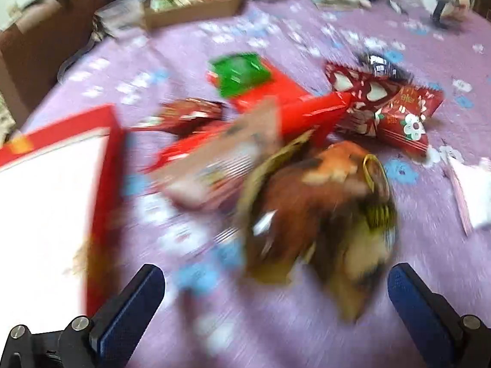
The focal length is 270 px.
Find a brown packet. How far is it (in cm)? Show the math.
Location: (199, 180)
Edges: (211, 138), (241, 185)
Size in pixels = sqrt((241 - 211)**2 + (185 - 138)**2) = 56 px
True size ~ 2.3 cm
Distance = focal length * true size / size in pixels = 270 * 2.3 / 56 = 11.1 cm
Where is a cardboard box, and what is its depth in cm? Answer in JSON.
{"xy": [227, 6], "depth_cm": 34.2}
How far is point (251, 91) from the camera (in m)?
0.20
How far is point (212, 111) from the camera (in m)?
0.19
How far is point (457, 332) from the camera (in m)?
0.06
